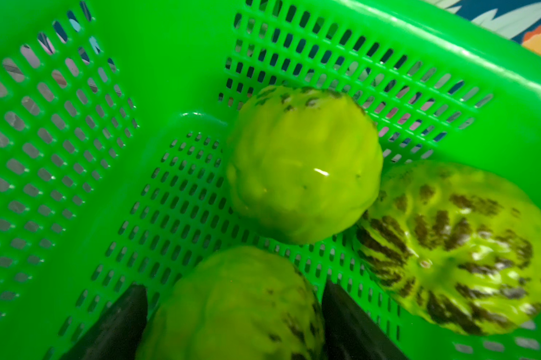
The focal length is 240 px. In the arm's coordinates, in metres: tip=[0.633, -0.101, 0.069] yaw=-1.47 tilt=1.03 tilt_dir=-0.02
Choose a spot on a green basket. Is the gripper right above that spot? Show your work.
Green basket: pixel (15, 128)
Where the gripper would land: (239, 296)
Gap right in the image ≈ -0.089 m
Gap up in the image ≈ 0.051 m
Image right, in the arm's axes = (cos(yaw), sin(yaw)) = (cos(-1.47), sin(-1.47)) = (0.101, -0.995)
Image up, in the arm's axes = (-sin(yaw), cos(yaw)) = (0.995, 0.101)
Move = gap right * image right + gap up * image up = -0.089 * (0.101, -0.995) + 0.051 * (0.995, 0.101) = (0.042, 0.094) m
Goal = tip + move = (0.633, -0.101) + (0.042, 0.094) = (0.675, -0.007) m
Length of the move = sqrt(0.042^2 + 0.094^2) = 0.103 m
Lined up (within 0.02 m)? 0.103 >= 0.02, so no
